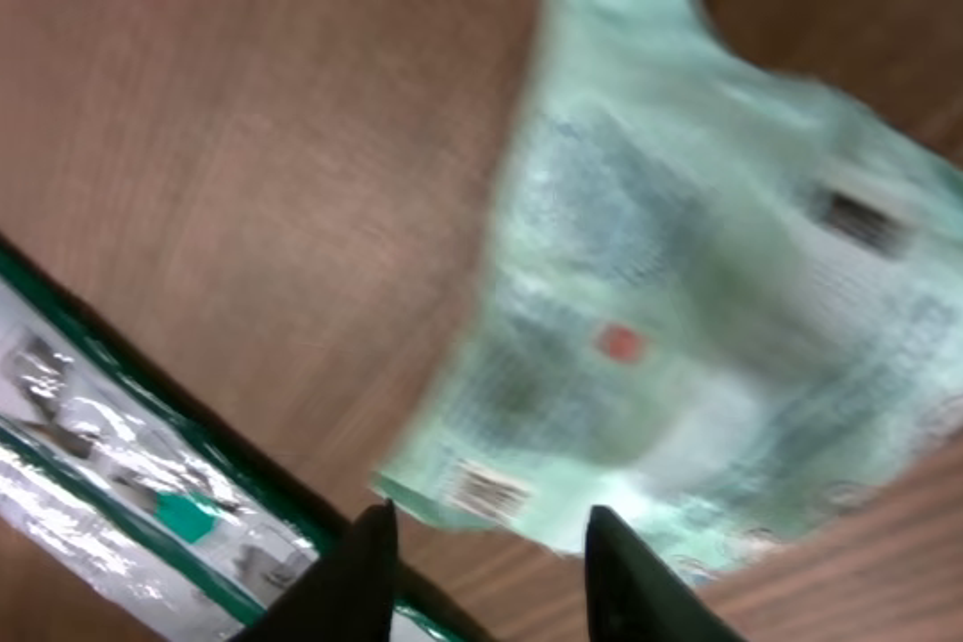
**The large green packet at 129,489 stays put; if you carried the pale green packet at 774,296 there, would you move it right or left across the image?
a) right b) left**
b

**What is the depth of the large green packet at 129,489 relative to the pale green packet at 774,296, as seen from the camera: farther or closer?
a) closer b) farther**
b

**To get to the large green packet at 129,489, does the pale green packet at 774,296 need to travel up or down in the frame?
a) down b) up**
a

